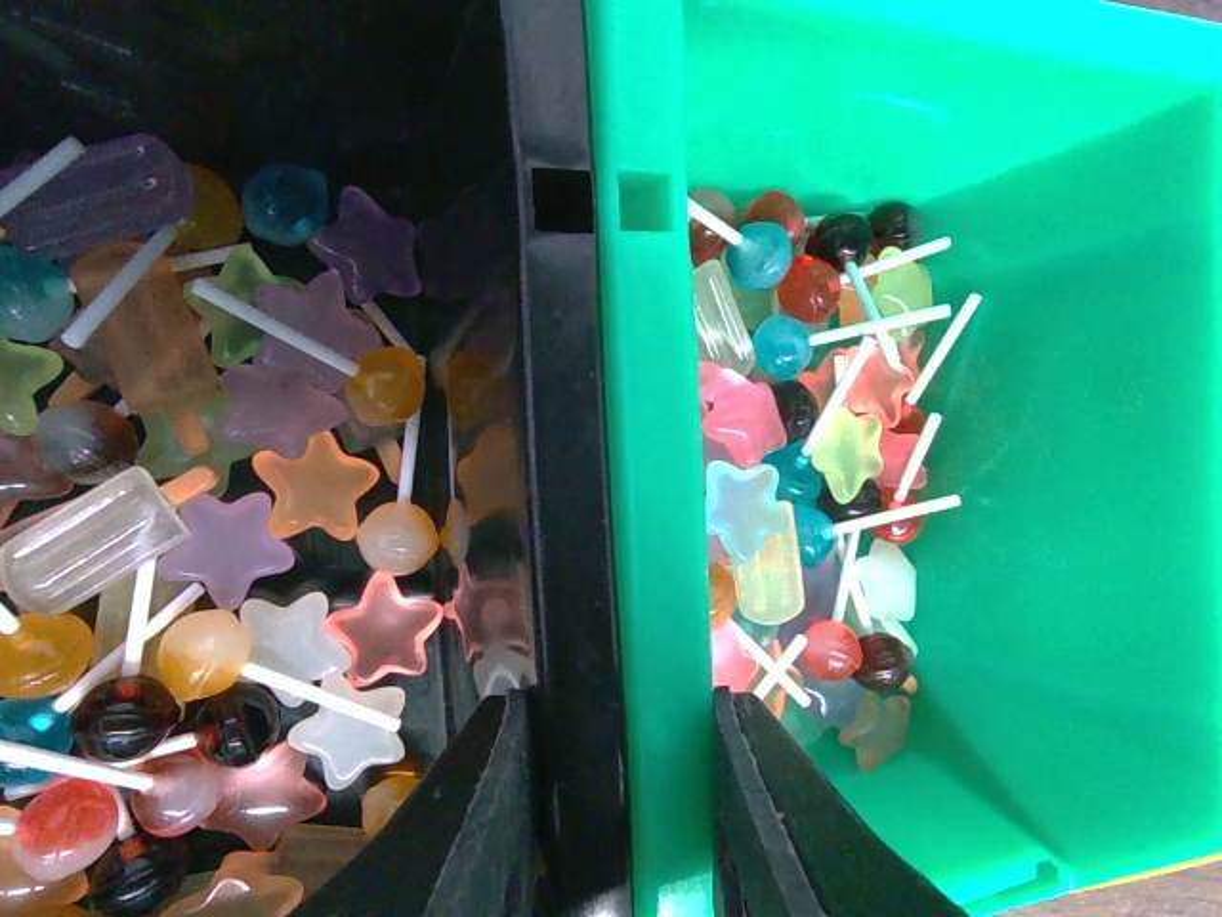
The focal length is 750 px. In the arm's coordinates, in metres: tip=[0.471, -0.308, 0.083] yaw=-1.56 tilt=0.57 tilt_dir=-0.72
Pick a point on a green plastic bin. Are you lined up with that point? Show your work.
Green plastic bin: at (1051, 132)
Where the gripper would land: (623, 737)
Error right in the picture ≈ 0.100 m
Error up in the picture ≈ 0.098 m
Picture right, in the arm's axes = (cos(yaw), sin(yaw)) = (cos(-1.56), sin(-1.56)) = (0.011, -1.000)
Picture up, in the arm's axes = (-sin(yaw), cos(yaw)) = (1.000, 0.011)
Move = error right × picture right + error up × picture up = 0.100 × (0.011, -1.000) + 0.098 × (1.000, 0.011) = (0.099, -0.099) m
Target = tip + move = (0.471, -0.308) + (0.099, -0.099) = (0.570, -0.407) m
Distance to move = √(0.099² + (-0.099)²) = 0.140 m
Lined up (within 0.02 m)? 0.140 ≥ 0.02, so no
